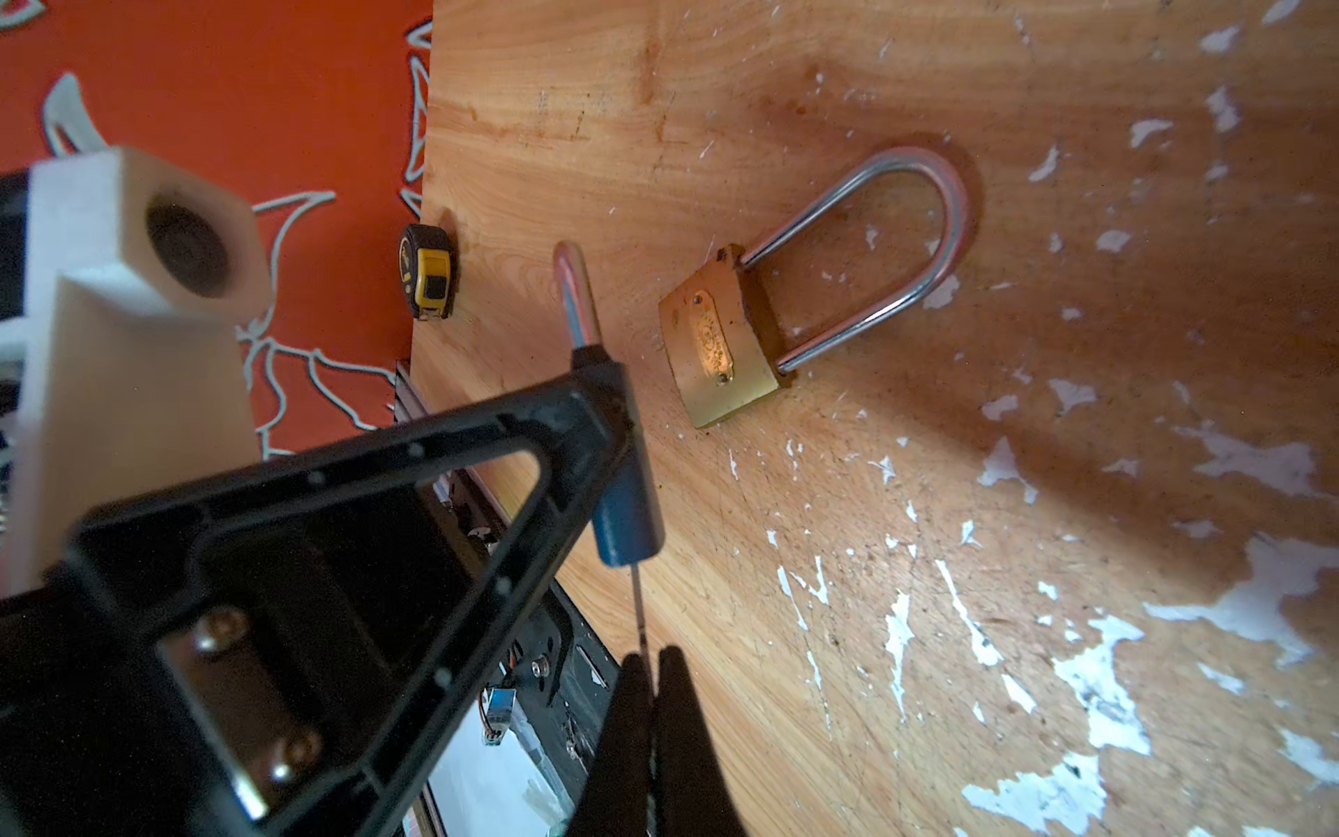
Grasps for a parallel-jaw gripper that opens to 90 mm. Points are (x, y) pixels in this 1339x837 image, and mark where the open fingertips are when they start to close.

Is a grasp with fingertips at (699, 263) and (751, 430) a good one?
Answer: Yes

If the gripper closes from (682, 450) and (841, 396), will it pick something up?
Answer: No

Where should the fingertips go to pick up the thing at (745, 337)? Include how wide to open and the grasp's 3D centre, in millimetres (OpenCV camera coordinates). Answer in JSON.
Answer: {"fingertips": [[762, 208], [831, 389]], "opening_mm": 70, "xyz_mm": [51, -37, 170]}

